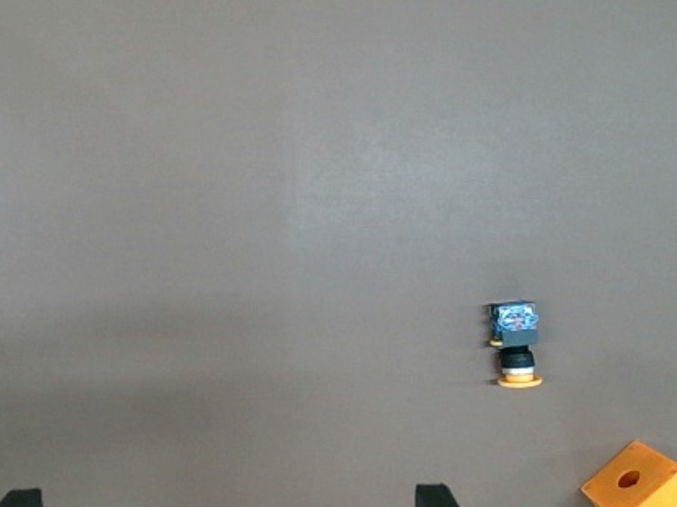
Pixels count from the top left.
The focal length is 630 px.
Question: For this image, determine the depth of the surface at [157, 67]. Measure in cm. Answer in a sentence.
Answer: The surface at [157, 67] lies at roughly 58 cm from the camera.

Question: For this image, determine the depth of the surface at [467, 79]. Measure in cm. Answer in a sentence.
Answer: The surface at [467, 79] lies at roughly 60 cm from the camera.

Question: For this image, determine the depth of the surface at [351, 427]. Measure in cm. Answer in a sentence.
Answer: The surface at [351, 427] lies at roughly 60 cm from the camera.

